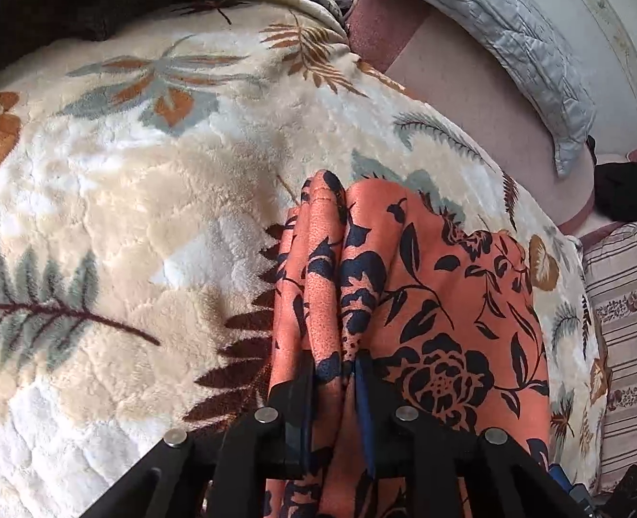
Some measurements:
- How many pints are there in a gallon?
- Eight pints
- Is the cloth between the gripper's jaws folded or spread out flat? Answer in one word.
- Folded
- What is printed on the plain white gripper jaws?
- The gripper jaws are black, not white, and no print can be seen on them.
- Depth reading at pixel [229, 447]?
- 6.2 cm
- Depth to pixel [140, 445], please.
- 9.0 cm
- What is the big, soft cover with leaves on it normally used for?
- It is normally used to keep people warm or to cover a bed or sofa.
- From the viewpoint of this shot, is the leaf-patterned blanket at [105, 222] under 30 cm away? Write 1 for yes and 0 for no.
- 1
